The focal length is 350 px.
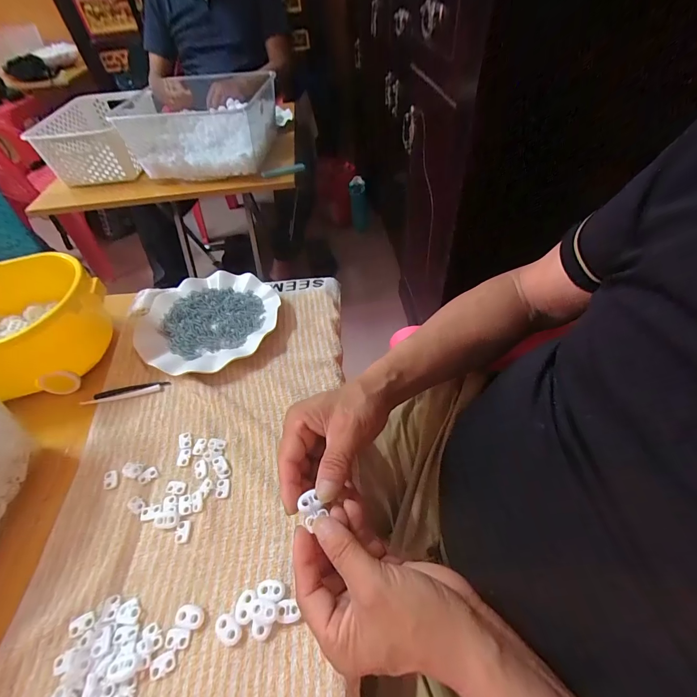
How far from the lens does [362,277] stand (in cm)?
174.7

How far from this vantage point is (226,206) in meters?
1.545

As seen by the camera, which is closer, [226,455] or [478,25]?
[226,455]

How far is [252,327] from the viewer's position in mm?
468

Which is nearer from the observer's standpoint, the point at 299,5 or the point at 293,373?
the point at 293,373

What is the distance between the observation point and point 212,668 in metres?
0.260

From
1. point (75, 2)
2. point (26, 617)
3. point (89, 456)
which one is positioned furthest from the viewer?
point (75, 2)

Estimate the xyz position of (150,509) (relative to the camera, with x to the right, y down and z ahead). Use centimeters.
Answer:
(-19.0, 15.4, 33.5)

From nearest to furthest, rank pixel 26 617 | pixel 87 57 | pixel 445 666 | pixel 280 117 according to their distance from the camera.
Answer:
pixel 445 666 < pixel 26 617 < pixel 280 117 < pixel 87 57

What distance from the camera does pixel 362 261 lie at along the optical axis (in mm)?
1684

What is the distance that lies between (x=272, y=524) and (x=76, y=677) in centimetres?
16.5

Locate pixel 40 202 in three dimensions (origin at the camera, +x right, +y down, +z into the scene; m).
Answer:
(-0.686, -0.325, 0.779)

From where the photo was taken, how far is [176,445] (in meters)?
0.379

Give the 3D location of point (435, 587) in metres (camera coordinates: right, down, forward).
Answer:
(0.054, 0.149, 0.218)

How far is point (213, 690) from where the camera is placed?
25.2 cm

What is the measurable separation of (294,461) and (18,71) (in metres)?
2.444

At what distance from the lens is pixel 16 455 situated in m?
0.346

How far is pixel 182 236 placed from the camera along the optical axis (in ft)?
3.816

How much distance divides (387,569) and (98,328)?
16.72 inches

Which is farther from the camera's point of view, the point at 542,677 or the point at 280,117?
the point at 280,117

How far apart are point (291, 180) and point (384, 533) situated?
2.461 feet

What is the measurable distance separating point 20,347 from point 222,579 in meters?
0.320

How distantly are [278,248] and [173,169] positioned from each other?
747 mm
